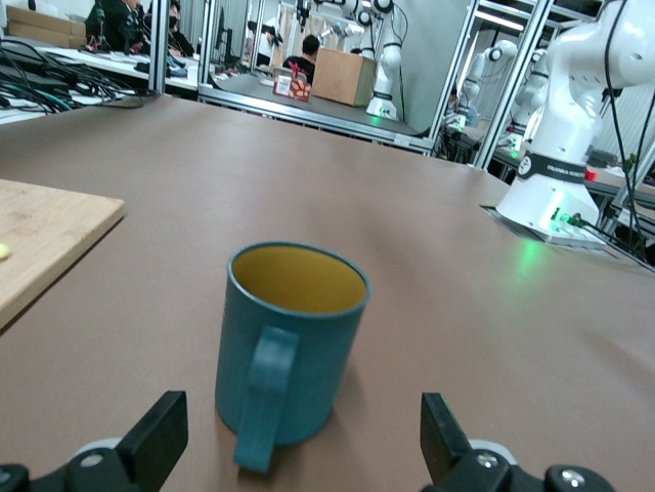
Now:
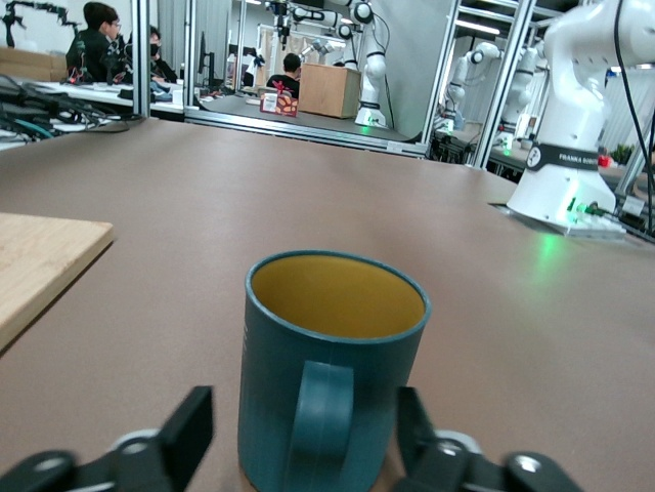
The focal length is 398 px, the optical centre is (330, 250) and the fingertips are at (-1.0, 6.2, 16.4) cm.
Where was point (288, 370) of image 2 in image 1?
[252, 331]
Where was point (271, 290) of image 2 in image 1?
[249, 272]
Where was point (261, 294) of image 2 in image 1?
[240, 275]
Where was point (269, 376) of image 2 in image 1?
[239, 336]
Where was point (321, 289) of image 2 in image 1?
[292, 274]
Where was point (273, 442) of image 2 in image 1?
[239, 384]
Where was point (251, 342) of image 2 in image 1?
[228, 310]
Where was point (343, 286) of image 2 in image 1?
[310, 273]
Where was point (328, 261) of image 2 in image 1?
[299, 252]
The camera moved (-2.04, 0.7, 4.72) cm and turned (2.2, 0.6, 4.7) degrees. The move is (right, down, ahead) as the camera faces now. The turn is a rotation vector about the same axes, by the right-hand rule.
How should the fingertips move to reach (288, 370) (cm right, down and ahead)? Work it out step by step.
In image 1: (252, 331)
Lens distortion: small
With the camera's turn undone = (252, 331) rotated by (-2.2, -0.6, -4.7) degrees = (255, 354)
Shift in x = 255 − 288 = -33 px
Pixels from centre = 255 − 330 = -75 px
Depth = (focal length × move right − pixels from centre × move ahead) ÷ shift = (398 × (-2.04) − (-75) × 4.72) ÷ (-33) = (-811.92 − (-354)) ÷ (-33) = -457.92 ÷ (-33) = 13.9 cm
Right of the camera = (x − centre x) × depth ÷ focal length = (288 − 330) × 13.9 ÷ 398 = -1.5 cm
Down from the camera = (y − centre y) × depth ÷ focal length = (370 − 250) × 13.9 ÷ 398 = 4.2 cm
From the fingertips = (right, down, depth) − fingertips = (-1.5, 4.2, 13.9) − (-1.0, 6.2, 16.4) = (-0.5, -2.0, -2.5) cm
Would the fingertips close on that exact spot? no
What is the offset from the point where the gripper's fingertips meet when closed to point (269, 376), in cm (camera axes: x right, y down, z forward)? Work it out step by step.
In image 1: (239, 336)
Lens distortion: small
With the camera's turn undone = (239, 336) rotated by (-2.2, -0.6, -4.7) degrees = (242, 360)
Shift in x = 242 − 269 = -27 px
Pixels from centre = 242 − 330 = -88 px
Depth = (focal length × move right − pixels from centre × move ahead) ÷ shift = (398 × (-2.04) − (-88) × 4.72) ÷ (-27) = (-811.92 − (-415.36)) ÷ (-27) = -396.56 ÷ (-27) = 14.7 cm
Right of the camera = (x − centre x) × depth ÷ focal length = (269 − 330) × 14.7 ÷ 398 = -2.3 cm
Down from the camera = (y − centre y) × depth ÷ focal length = (376 − 250) × 14.7 ÷ 398 = 4.7 cm
From the fingertips = (right, down, depth) − fingertips = (-2.3, 4.7, 14.7) − (-1.0, 6.2, 16.4) = (-1.3, -1.5, -1.7) cm
Would the fingertips close on that exact spot? maybe
